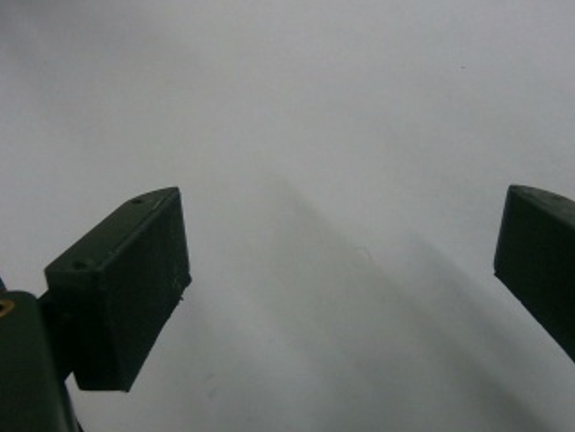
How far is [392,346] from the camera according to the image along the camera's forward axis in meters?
0.119

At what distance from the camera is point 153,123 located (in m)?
0.178

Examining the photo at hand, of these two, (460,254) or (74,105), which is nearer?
(460,254)

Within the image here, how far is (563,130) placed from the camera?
133 millimetres

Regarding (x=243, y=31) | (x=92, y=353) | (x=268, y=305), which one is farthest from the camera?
(x=243, y=31)

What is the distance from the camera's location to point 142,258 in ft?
0.268

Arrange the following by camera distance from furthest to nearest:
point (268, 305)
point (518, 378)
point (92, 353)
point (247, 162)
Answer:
point (247, 162), point (268, 305), point (518, 378), point (92, 353)

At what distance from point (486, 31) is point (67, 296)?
17.6 centimetres

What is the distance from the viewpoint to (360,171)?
146 millimetres

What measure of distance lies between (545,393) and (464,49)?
5.12 inches

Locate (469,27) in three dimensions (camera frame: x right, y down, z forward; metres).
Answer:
(0.078, -0.080, 0.161)

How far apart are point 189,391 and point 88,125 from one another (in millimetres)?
130

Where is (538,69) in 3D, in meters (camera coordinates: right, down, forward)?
(0.098, -0.057, 0.145)

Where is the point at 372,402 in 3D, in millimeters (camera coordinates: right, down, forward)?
(25, 55, 114)

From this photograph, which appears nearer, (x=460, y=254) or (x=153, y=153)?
(x=460, y=254)

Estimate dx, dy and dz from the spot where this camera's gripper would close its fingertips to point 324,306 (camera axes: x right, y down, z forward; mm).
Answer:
(-4, 24, 17)

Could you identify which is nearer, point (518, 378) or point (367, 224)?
point (518, 378)

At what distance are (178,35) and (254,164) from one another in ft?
0.298

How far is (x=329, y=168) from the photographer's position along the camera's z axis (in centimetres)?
14.9

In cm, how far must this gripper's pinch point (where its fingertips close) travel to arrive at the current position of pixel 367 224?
2.8

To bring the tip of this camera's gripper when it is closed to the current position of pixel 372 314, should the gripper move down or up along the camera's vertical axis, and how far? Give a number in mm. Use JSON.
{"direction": "down", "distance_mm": 25}

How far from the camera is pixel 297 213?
0.145m

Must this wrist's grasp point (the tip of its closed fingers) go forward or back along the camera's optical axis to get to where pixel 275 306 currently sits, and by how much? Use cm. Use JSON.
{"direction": "forward", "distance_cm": 2.1}

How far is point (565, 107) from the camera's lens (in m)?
0.136

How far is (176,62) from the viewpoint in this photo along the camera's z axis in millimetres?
191

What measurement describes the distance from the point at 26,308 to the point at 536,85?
0.561 feet
